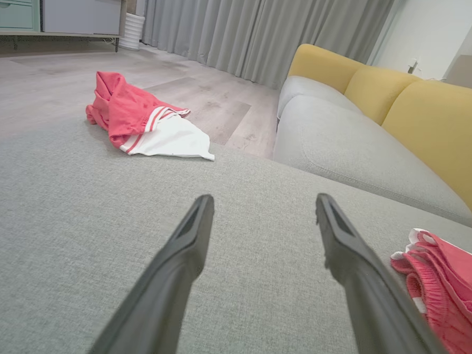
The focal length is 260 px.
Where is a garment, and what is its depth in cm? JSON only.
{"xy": [149, 131], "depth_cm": 37.0}
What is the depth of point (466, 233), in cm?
47.9
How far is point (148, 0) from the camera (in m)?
3.261
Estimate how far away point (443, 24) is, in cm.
185.7
